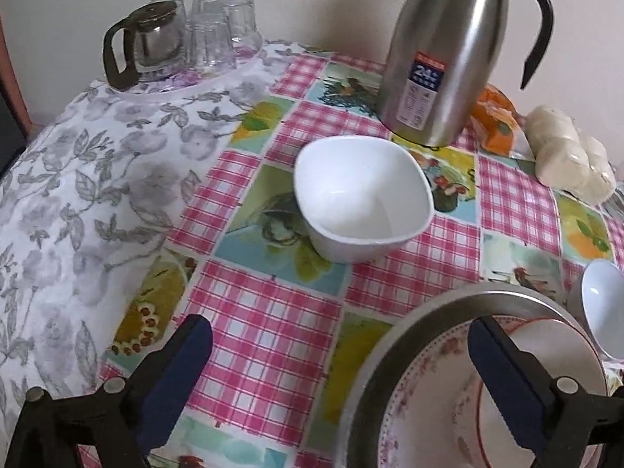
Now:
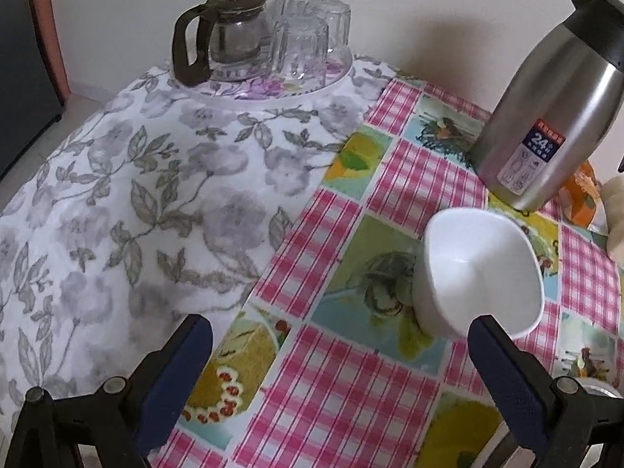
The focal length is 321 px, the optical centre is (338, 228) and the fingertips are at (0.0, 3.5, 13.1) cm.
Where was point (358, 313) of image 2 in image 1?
[256, 245]
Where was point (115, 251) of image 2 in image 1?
[63, 227]
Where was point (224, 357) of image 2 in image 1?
[144, 295]
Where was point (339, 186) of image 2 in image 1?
[241, 145]
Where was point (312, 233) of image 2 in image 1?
[217, 186]
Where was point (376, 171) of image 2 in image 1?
[276, 129]
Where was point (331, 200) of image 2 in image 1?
[234, 158]
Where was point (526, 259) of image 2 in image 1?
[412, 175]
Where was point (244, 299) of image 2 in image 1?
[160, 245]
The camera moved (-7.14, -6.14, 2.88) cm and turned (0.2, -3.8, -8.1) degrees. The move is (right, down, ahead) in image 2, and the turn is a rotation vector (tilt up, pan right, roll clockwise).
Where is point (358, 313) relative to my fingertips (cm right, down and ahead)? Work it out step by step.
Same point in image 1: (256, 245)
Lens distortion: small
With the camera's turn undone = (256, 245) rotated by (-0.2, 3.8, 8.1) degrees = (277, 236)
Disparity in x = 277 - 358 = -81 px
Pixels from centre = 277 - 338 = -61 px
Depth = (focal length * move right - pixels from centre * move ahead) / disparity = (321 * (-7.14) - (-61) * 2.88) / (-81) = (-2291.94 - (-175.68)) / (-81) = -2116.26 / (-81) = 26.1 cm
Right of the camera = (x - centre x) * depth / focal length = (358 - 338) * 26.1 / 321 = 1.6 cm
Down from the camera = (y - centre y) * depth / focal length = (313 - 228) * 26.1 / 321 = 6.9 cm
From the fingertips = (right, down, depth) - fingertips = (1.6, 6.9, 26.1) - (0.0, 3.5, 13.1) = (1.6, 3.4, 13.0) cm
Between the fingers? no
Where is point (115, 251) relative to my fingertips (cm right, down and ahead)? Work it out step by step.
Same point in image 1: (63, 227)
Lens distortion: too large to triangulate
Depth ≈ 24.0 cm
Right of the camera ≈ -20.3 cm
Down from the camera ≈ 2.1 cm
From the fingertips = (right, down, depth) - fingertips = (-20.3, 2.1, 24.0) - (0.0, 3.5, 13.1) = (-20.3, -1.4, 10.9) cm
Between the fingers? no
